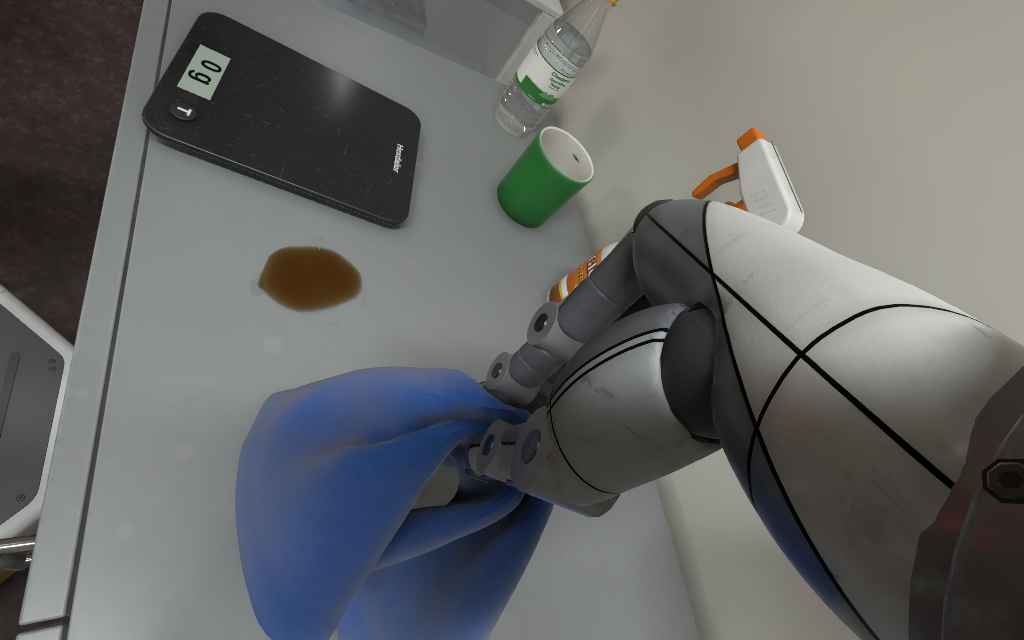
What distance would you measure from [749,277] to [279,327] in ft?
1.20

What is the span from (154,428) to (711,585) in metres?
0.50

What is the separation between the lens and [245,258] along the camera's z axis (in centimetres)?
37.9

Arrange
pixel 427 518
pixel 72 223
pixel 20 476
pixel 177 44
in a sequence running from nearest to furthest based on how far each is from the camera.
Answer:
1. pixel 427 518
2. pixel 177 44
3. pixel 20 476
4. pixel 72 223

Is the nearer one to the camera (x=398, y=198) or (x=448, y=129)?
(x=398, y=198)

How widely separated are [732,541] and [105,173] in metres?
1.44

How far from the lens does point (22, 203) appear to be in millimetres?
986

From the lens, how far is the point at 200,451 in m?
0.31

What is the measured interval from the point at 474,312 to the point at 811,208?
12.95 inches

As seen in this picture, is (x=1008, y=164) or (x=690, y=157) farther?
(x=690, y=157)

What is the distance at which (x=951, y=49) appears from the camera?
356 mm

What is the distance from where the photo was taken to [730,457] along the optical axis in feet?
0.23

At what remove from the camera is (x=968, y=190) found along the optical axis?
1.119 ft

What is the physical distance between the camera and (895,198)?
14.83 inches

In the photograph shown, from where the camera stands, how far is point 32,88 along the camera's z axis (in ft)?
3.58

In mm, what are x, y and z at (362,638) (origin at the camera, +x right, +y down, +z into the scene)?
(-88, 188, 279)

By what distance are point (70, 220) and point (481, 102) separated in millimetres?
989

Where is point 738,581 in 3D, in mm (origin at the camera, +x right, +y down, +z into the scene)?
(218, 252, 454)

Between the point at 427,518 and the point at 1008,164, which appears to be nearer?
the point at 427,518

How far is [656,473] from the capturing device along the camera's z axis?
95 millimetres

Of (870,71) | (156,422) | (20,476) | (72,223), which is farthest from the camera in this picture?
(72,223)

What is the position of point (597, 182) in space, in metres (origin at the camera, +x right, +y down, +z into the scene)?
(0.120, -0.193, 0.663)

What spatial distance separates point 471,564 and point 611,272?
5.61 inches
